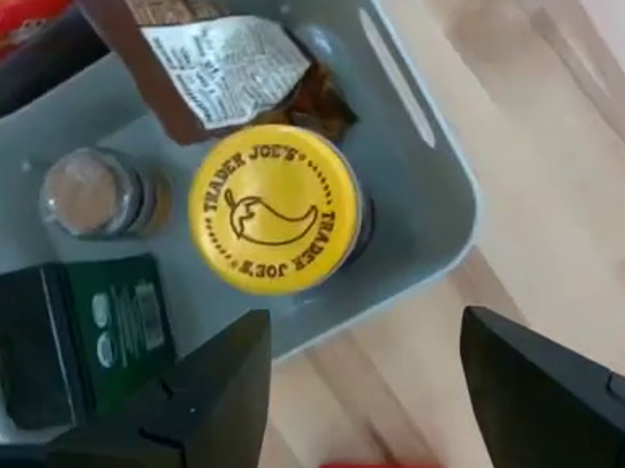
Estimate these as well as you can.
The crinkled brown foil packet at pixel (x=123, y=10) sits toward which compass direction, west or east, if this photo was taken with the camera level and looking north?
west

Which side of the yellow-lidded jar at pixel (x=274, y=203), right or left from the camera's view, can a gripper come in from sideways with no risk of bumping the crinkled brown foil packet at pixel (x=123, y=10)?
right

